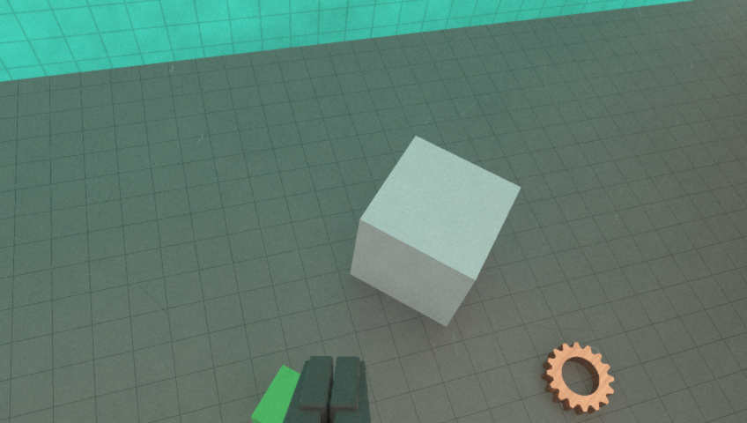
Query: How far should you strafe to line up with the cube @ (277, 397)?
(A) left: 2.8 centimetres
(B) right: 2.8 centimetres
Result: A
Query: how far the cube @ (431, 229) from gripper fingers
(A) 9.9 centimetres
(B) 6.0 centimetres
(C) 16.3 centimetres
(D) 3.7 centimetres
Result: A
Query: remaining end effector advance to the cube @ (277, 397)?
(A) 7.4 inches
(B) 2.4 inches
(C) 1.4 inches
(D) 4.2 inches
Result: B
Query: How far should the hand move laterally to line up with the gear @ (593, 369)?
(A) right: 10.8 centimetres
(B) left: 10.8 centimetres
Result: A
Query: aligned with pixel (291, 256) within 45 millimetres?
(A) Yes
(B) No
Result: A
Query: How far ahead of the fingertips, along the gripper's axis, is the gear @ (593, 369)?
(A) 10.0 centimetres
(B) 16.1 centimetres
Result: A
